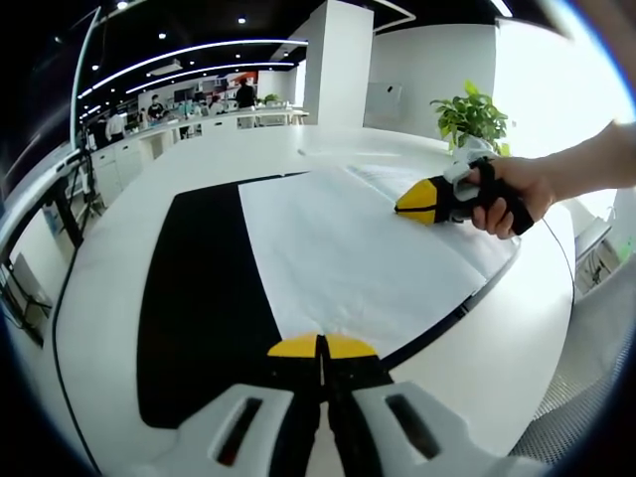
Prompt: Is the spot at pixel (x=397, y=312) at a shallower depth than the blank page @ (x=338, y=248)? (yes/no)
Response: Yes.

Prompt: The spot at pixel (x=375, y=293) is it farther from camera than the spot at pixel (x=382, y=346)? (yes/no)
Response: Yes.

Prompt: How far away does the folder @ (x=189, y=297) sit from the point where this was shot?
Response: 14 cm.

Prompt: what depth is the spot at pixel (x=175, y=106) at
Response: Maybe 345 cm.

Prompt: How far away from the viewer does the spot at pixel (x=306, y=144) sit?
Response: It's 55 cm away.

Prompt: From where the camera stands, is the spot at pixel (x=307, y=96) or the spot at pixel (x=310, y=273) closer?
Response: The spot at pixel (x=310, y=273) is closer.

